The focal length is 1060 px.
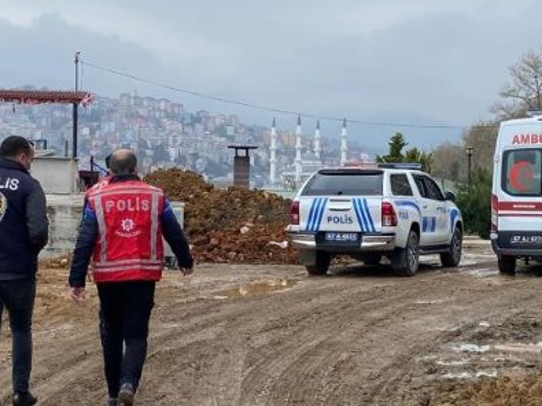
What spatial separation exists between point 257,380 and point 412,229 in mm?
9331

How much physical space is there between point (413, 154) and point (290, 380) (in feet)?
131

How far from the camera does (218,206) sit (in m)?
24.7

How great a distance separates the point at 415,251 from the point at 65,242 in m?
6.17

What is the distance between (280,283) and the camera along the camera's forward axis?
16.5 metres

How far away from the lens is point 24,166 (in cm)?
757

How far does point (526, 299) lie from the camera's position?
46.3ft

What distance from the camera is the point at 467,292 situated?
1513cm

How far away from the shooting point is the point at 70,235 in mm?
19076

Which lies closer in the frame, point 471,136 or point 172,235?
point 172,235

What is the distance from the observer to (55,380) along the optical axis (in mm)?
8660

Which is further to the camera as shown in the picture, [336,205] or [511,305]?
[336,205]

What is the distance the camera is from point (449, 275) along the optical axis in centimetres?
1812

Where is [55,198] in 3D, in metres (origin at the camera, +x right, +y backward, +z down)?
(-4.35, -21.91, -0.09)

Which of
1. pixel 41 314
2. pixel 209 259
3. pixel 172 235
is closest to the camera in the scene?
pixel 172 235

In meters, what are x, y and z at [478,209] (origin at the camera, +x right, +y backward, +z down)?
(7.03, -35.54, 0.21)

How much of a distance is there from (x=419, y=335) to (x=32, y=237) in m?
5.07

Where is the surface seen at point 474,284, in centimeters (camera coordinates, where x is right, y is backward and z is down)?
(318, -1637, 128)

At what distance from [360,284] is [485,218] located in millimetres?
20051

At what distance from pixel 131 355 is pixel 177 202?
1621 cm

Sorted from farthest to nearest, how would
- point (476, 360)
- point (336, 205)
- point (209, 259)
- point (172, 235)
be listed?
point (209, 259) → point (336, 205) → point (476, 360) → point (172, 235)

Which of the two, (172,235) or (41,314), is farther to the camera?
(41,314)

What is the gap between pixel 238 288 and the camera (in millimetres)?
15763
